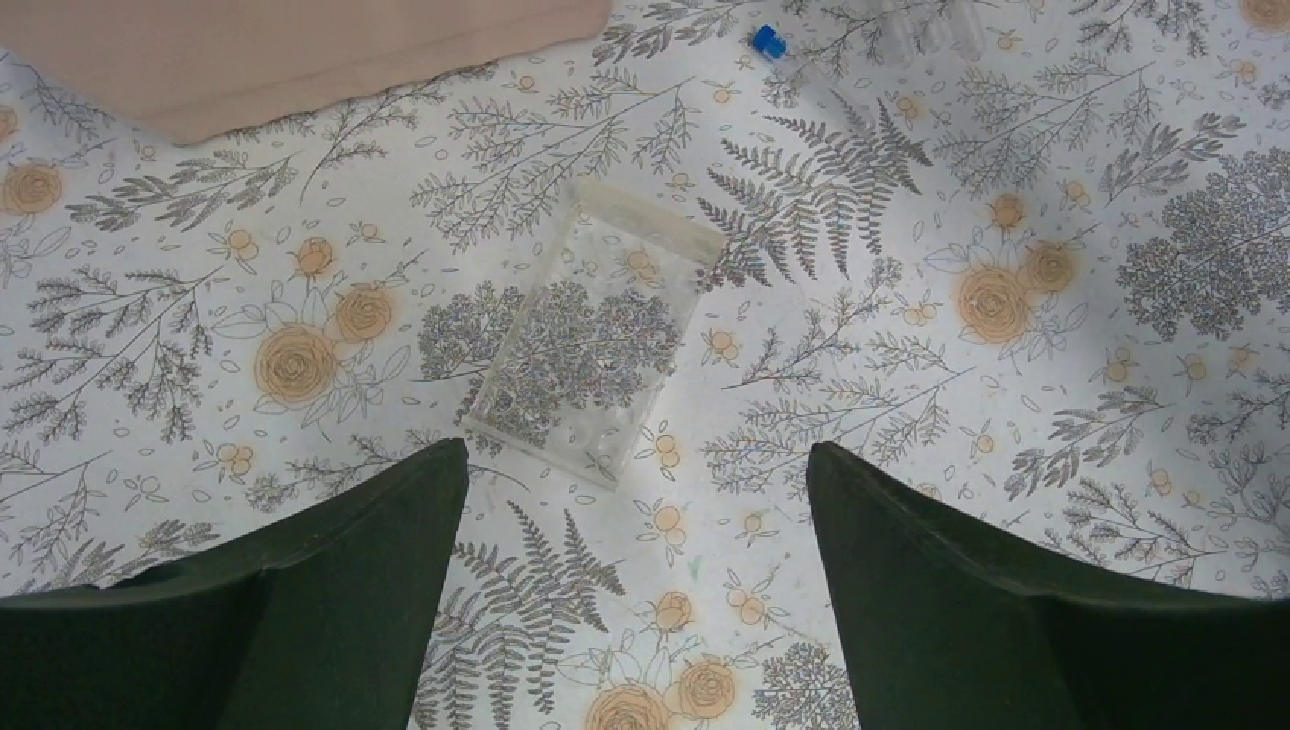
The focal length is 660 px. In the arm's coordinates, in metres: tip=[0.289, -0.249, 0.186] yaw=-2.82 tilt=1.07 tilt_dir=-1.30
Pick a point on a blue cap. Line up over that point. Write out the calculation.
Blue cap: pixel (767, 44)
Going straight down, the gripper lands at: (609, 479)
Error right in the picture ≈ 0.086 m
Error up in the picture ≈ 0.240 m
Picture right, in the arm's axes = (cos(yaw), sin(yaw)) = (cos(-2.82), sin(-2.82)) = (-0.949, -0.316)
Picture up, in the arm's axes = (-sin(yaw), cos(yaw)) = (0.316, -0.949)
Move = error right × picture right + error up × picture up = 0.086 × (-0.949, -0.316) + 0.240 × (0.316, -0.949) = (-0.006, -0.255) m
Goal = tip + move = (0.289, -0.249) + (-0.006, -0.255) = (0.283, -0.504) m
Distance to move = √((-0.006)² + (-0.255)²) = 0.255 m
Lined up already (within 0.02 m)? 0.255 ≥ 0.02, so no
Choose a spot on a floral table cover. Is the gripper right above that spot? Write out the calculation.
Floral table cover: pixel (992, 307)
Going straight down, the gripper lands at: (609, 479)
Error right in the picture ≈ 0.209 m
Error up in the picture ≈ 0.093 m
Picture right, in the arm's axes = (cos(yaw), sin(yaw)) = (cos(-2.82), sin(-2.82)) = (-0.949, -0.316)
Picture up, in the arm's axes = (-sin(yaw), cos(yaw)) = (0.316, -0.949)
Move = error right × picture right + error up × picture up = 0.209 × (-0.949, -0.316) + 0.093 × (0.316, -0.949) = (-0.169, -0.154) m
Goal = tip + move = (0.289, -0.249) + (-0.169, -0.154) = (0.120, -0.403) m
Distance to move = √((-0.169)² + (-0.154)²) = 0.229 m
Lined up (within 0.02 m)? 0.229 ≥ 0.02, so no
